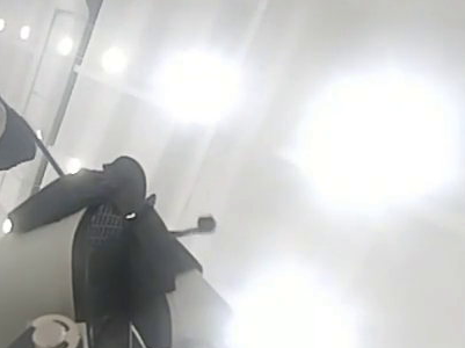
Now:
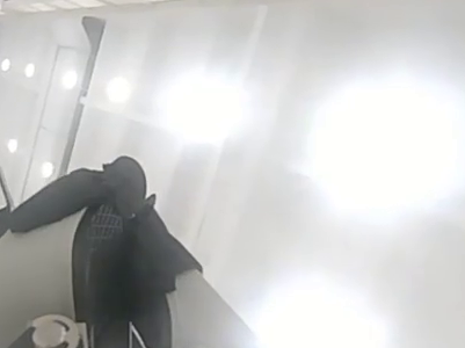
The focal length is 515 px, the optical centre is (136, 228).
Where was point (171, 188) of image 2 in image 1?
[159, 166]
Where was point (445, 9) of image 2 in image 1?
[450, 9]
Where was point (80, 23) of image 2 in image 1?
out of view
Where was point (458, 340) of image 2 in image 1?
[429, 337]
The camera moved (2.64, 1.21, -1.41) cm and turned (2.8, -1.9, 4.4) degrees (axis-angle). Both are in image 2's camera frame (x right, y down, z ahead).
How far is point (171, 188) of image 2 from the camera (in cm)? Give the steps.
In image 1: (159, 166)
Lens distortion: small
With the camera's turn undone = (159, 166) rotated by (-2.8, 1.9, -4.4) degrees = (172, 189)
Parallax in x = 172 − 171 = 1 px, too small to triangulate
Depth ≈ 552.8 cm
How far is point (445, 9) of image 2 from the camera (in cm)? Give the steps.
In image 1: (450, 9)
Lens distortion: small
With the camera's turn undone = (450, 9) rotated by (-2.8, 1.9, -4.4) degrees = (450, 10)
Parallax in x = 450 − 445 = 5 px, too small to triangulate
Depth ≈ 359.7 cm
